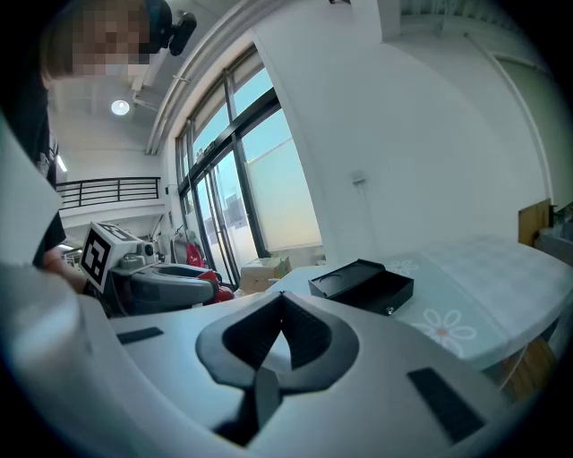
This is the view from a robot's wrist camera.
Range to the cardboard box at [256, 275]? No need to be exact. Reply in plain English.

Maybe 126 centimetres.

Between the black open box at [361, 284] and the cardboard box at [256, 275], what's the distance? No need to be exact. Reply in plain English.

I'd say 107 centimetres.

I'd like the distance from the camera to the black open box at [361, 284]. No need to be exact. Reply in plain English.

I'd estimate 37 centimetres.

